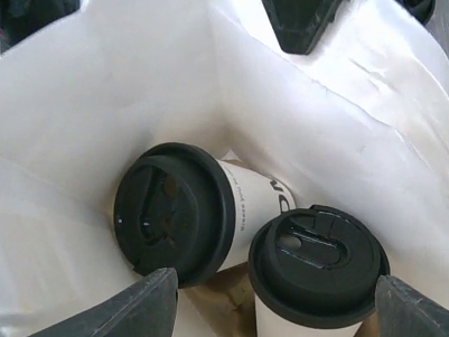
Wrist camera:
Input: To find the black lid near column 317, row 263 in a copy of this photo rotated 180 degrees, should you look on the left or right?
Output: left
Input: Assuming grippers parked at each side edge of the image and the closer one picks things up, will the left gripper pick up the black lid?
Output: no
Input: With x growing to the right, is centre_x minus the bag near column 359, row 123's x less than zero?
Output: yes
